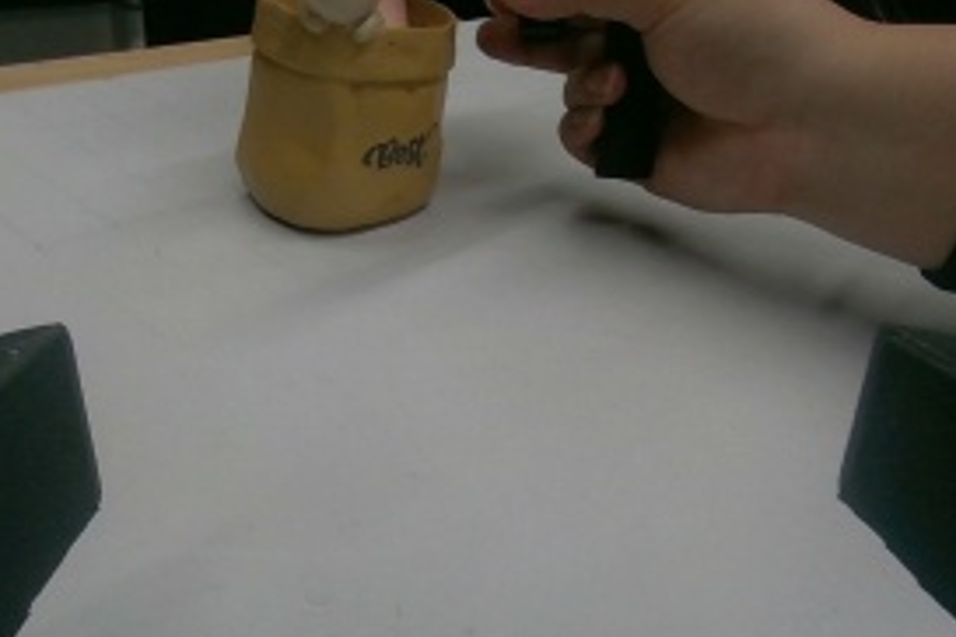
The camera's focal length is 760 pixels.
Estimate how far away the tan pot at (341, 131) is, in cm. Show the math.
Real span: about 7.2 cm
Edges: (250, 98), (438, 123)
Span in the image = sqrt((438 - 250)^2 + (123 - 98)^2) = 190 px
Depth = focal length * real span / span in the image = 760 * 7.2 / 190 = 28.8 cm
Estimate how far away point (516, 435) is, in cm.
22.5
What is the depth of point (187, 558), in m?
0.17
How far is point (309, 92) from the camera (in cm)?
27.1
